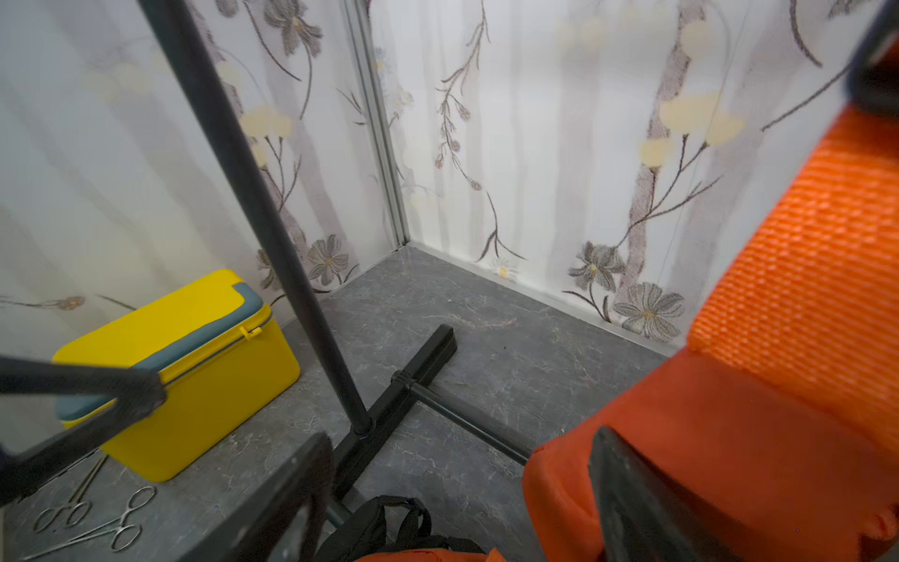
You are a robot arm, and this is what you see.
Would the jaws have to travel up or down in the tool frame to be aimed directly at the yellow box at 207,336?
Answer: down
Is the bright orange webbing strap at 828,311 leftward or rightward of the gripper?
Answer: right
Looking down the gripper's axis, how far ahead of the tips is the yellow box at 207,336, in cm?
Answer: approx. 26.0 cm
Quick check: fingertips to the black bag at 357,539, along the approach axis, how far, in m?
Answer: approx. 0.097 m
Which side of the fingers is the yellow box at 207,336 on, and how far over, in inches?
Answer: left 12.6 in
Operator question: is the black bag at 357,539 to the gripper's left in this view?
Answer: yes
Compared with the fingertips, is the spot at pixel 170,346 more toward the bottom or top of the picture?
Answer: top
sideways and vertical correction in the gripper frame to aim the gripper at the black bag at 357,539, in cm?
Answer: left 9.4 cm; down 25.4 cm
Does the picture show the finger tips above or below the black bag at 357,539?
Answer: above
